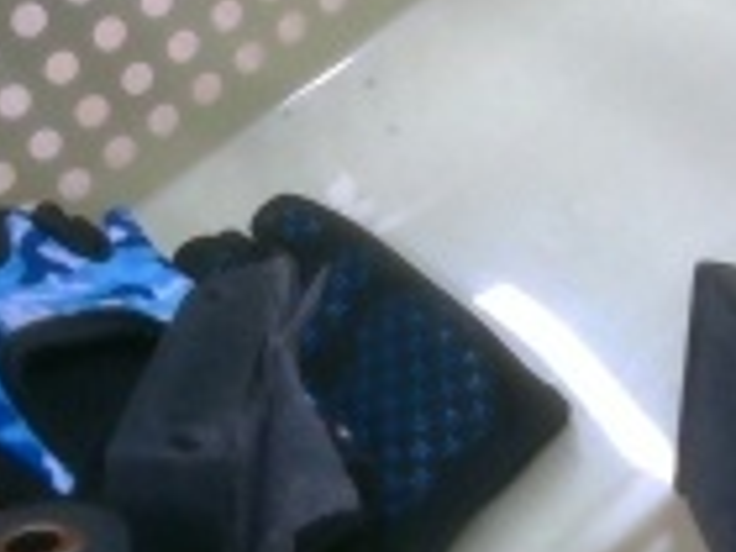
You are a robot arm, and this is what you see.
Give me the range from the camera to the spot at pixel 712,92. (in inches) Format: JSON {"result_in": 11.5}
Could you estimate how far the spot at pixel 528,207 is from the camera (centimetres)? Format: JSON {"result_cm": 28.8}
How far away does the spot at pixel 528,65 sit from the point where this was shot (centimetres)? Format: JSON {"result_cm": 31.8}
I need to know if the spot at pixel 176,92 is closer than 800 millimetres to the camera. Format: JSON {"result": true}
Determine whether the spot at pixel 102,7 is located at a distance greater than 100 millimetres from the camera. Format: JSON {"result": true}
